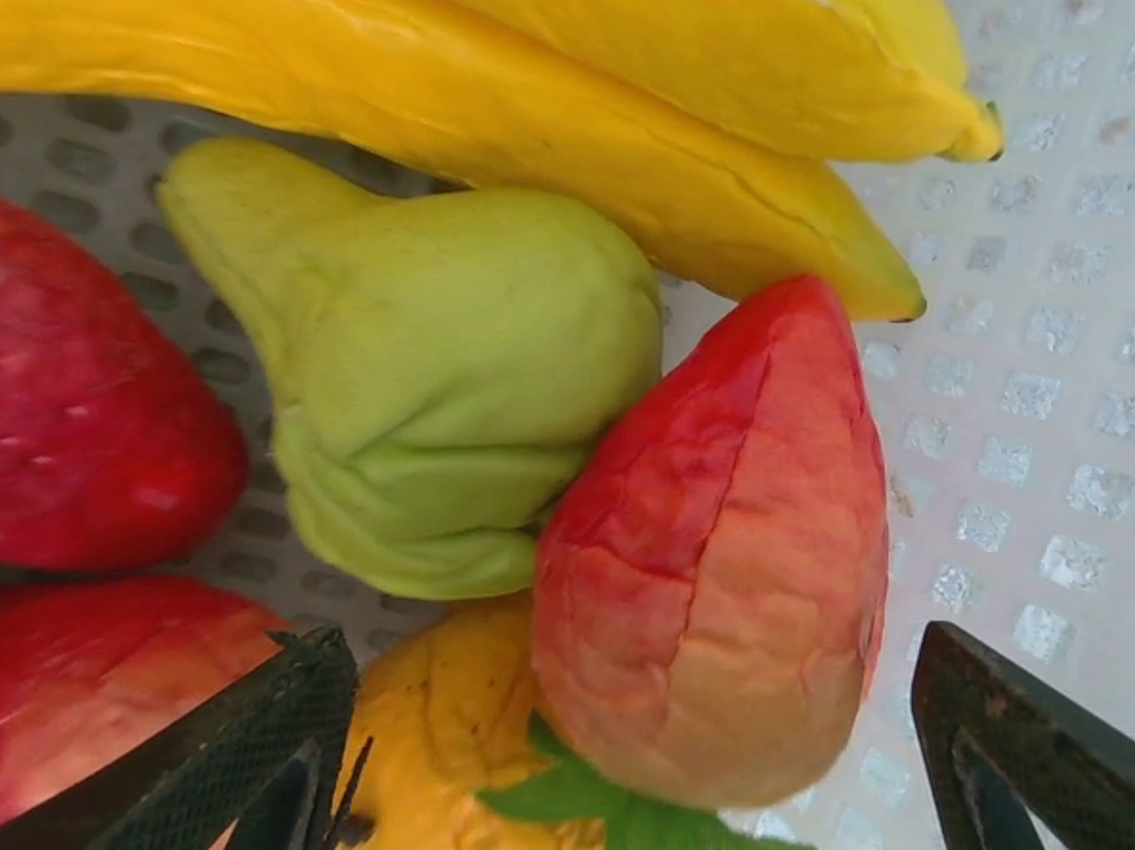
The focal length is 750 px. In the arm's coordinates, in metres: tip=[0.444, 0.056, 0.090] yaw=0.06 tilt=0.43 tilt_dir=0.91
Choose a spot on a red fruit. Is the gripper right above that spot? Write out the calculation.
Red fruit: at (711, 573)
Going straight down, the gripper lands at: (634, 665)
Offset right in the picture ≈ 0.005 m
Offset up in the picture ≈ 0.016 m
Picture right, in the arm's axes = (cos(yaw), sin(yaw)) = (cos(0.06), sin(0.06)) = (0.998, 0.060)
Picture up, in the arm's axes = (-sin(yaw), cos(yaw)) = (-0.060, 0.998)
Move = offset right × picture right + offset up × picture up = 0.005 × (0.998, 0.060) + 0.016 × (-0.060, 0.998) = (0.004, 0.016) m
Target = tip + move = (0.444, 0.056) + (0.004, 0.016) = (0.448, 0.072) m
Distance to move = √(0.004² + 0.016²) = 0.016 m
Lined up (within 0.02 m)? 0.016 < 0.02, so yes
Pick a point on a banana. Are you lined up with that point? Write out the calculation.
Banana: at (274, 29)
Going straight down, the gripper lands at: (634, 665)
Offset right in the picture ≈ -0.043 m
Offset up in the picture ≈ 0.084 m
Picture right, in the arm's axes = (cos(yaw), sin(yaw)) = (cos(0.06), sin(0.06)) = (0.998, 0.060)
Picture up, in the arm's axes = (-sin(yaw), cos(yaw)) = (-0.060, 0.998)
Move = offset right × picture right + offset up × picture up = -0.043 × (0.998, 0.060) + 0.084 × (-0.060, 0.998) = (-0.048, 0.081) m
Target = tip + move = (0.444, 0.056) + (-0.048, 0.081) = (0.396, 0.137) m
Distance to move = √((-0.048)² + 0.081²) = 0.094 m
Lined up (within 0.02 m)? 0.094 ≥ 0.02, so no
